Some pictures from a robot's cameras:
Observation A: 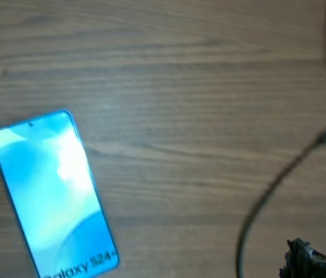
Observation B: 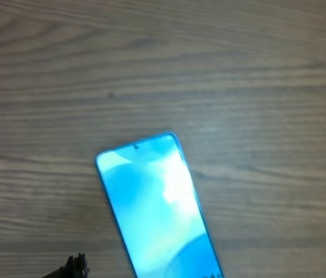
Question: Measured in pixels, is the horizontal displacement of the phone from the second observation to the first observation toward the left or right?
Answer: Left.

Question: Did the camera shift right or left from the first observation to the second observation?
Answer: Left.

